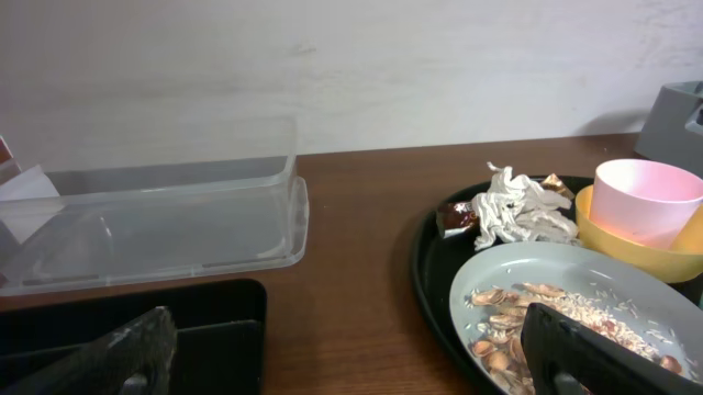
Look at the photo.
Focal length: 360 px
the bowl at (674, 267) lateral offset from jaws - right by 0.276 m
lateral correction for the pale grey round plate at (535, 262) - right
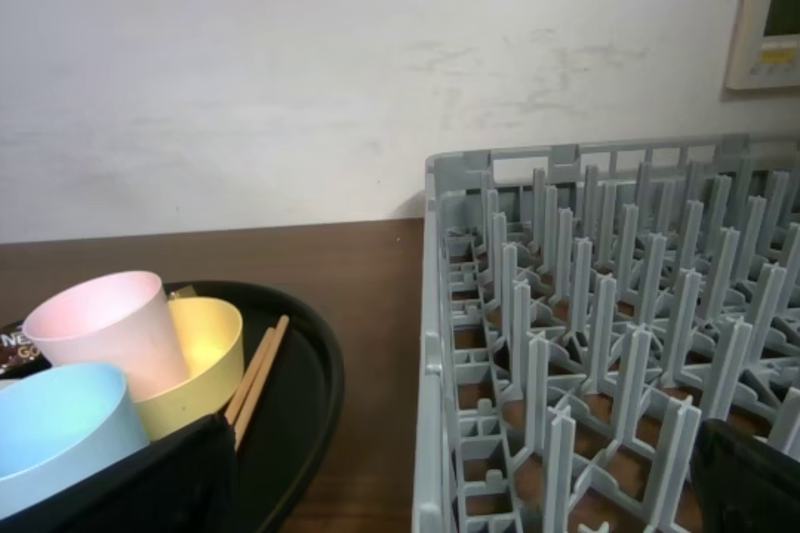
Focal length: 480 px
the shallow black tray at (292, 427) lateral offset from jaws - left by 0.113 m
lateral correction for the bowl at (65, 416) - left
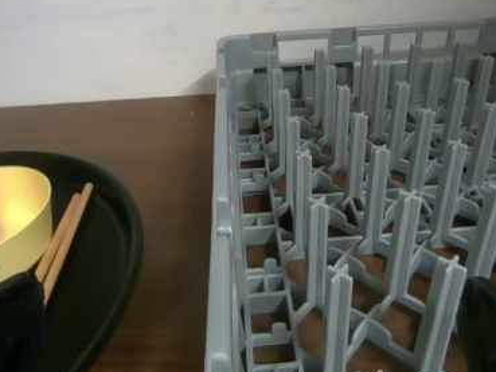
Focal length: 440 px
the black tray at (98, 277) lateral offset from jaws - left by 0.113 m
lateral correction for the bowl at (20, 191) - left
